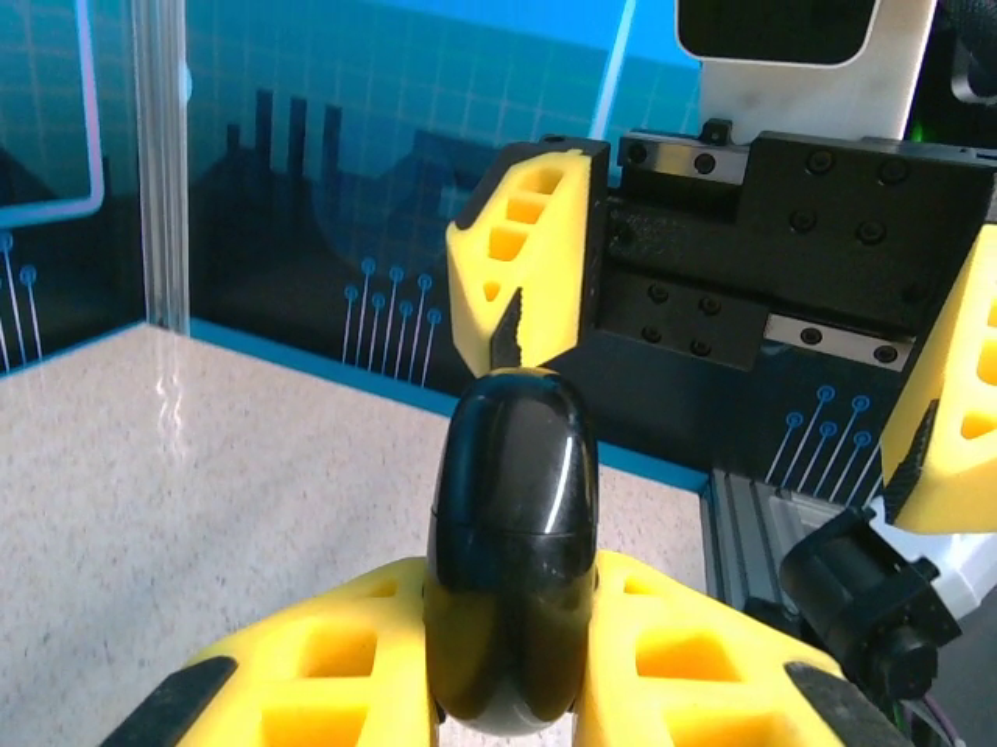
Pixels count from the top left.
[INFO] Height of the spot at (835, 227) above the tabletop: 33.4 centimeters
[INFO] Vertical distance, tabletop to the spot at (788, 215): 33.4 centimeters
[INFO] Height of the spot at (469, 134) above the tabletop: 30.1 centimeters
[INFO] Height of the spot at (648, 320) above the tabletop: 29.3 centimeters
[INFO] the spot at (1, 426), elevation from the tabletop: 0.0 centimeters
